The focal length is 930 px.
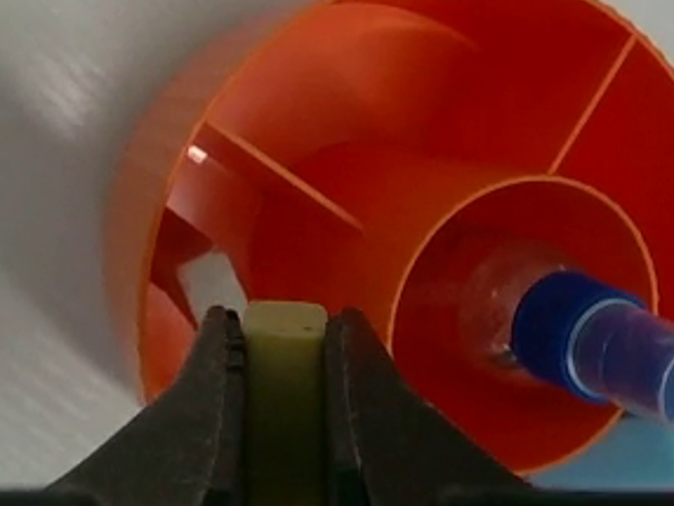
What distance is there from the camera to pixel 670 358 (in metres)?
0.154

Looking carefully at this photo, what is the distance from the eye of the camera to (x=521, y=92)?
9.84 inches

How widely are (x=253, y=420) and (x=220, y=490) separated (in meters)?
0.039

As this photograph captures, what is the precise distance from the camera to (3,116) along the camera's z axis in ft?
0.827

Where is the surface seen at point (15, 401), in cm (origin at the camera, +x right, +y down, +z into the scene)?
(-9.3, 4.3, 26.7)

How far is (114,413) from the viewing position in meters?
0.279

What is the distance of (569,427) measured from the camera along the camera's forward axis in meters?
0.198

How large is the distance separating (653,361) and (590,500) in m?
0.130

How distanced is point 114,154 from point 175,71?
0.030 meters

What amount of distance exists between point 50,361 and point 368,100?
4.74 inches

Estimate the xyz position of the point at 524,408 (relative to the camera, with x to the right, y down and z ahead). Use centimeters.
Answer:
(4.0, 3.3, 20.2)

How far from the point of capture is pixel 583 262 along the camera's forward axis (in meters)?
0.199

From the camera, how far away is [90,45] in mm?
257

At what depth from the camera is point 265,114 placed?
26.1cm

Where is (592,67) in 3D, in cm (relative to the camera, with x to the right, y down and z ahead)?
(6.2, -4.6, 22.5)

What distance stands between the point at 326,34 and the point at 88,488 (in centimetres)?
19.8

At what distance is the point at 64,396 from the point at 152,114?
88 millimetres

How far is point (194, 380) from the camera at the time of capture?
0.364 feet
